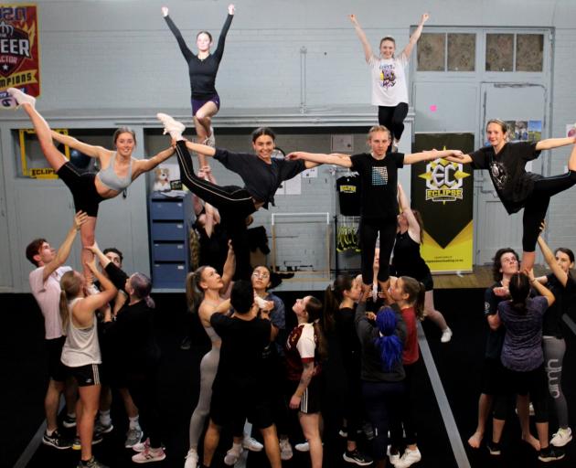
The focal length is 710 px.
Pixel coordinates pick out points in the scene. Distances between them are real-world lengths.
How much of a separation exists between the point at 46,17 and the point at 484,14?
668 centimetres

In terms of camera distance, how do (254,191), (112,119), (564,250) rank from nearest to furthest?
(254,191)
(564,250)
(112,119)

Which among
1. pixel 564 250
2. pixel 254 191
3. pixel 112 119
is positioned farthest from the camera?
pixel 112 119

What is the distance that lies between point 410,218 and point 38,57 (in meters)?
6.77

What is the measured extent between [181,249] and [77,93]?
2985 mm

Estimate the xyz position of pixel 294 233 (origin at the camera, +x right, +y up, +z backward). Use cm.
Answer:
(11, 1, -1137)

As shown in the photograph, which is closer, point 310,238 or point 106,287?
point 106,287

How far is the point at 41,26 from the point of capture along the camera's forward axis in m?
10.9

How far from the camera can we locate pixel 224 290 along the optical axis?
222 inches

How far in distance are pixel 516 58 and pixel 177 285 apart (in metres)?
6.31

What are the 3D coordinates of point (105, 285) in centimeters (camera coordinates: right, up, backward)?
(-139, -39, -542)

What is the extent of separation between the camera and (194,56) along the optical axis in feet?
26.9

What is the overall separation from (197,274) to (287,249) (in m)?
6.01

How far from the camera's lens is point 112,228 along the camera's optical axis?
34.6 ft

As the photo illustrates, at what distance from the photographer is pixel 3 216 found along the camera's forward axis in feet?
35.5

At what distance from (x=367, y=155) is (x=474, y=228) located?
22.1ft

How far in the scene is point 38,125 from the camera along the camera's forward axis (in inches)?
191

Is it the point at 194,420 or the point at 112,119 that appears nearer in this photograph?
the point at 194,420

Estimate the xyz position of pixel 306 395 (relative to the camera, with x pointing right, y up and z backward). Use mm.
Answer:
(138, -1191, -5262)

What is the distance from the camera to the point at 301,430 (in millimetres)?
6387

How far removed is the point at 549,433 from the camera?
6.23 m

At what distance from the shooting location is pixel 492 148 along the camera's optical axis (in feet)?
16.8
